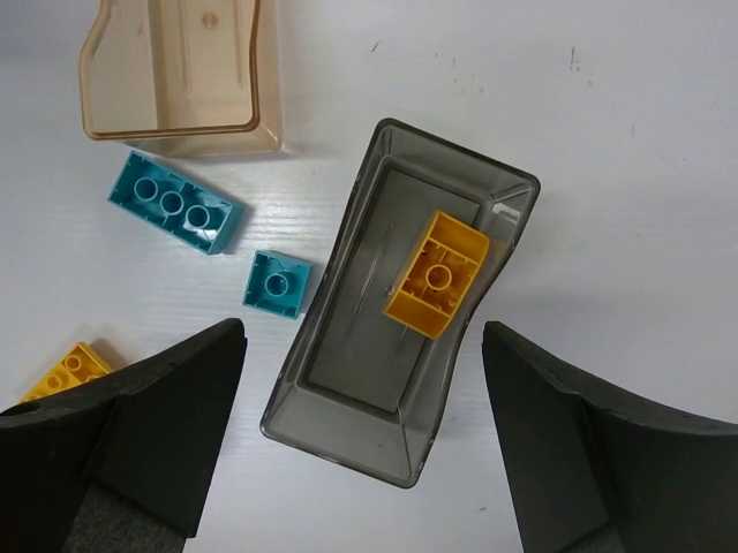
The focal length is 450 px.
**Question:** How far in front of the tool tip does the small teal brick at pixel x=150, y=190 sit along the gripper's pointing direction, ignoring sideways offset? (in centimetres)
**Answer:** 11.5 centimetres more.

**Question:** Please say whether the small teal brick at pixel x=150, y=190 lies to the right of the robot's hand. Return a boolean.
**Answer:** False

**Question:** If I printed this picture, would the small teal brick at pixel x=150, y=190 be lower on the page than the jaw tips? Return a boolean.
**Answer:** False.

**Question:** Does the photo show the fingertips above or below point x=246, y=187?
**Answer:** The fingertips appear below point x=246, y=187 in the photo.

